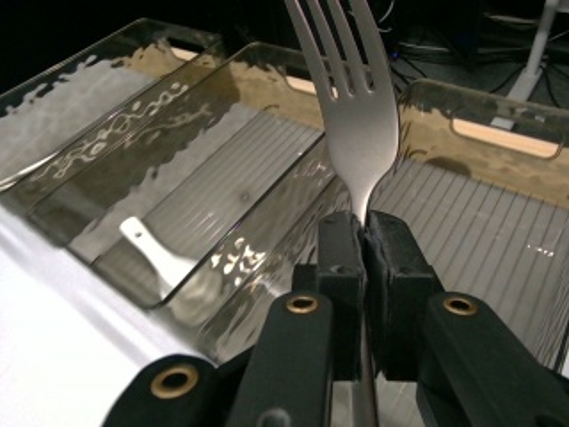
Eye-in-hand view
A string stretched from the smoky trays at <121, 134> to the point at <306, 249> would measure 21.6 cm.
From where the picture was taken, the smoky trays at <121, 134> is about 36.6 cm away.
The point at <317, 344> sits 6.0 cm from the camera.
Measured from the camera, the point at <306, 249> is 26.4 cm away.
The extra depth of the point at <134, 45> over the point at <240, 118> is 6.9 cm.
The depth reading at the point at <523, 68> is 135.2 cm.
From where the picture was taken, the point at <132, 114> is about 36.7 cm away.
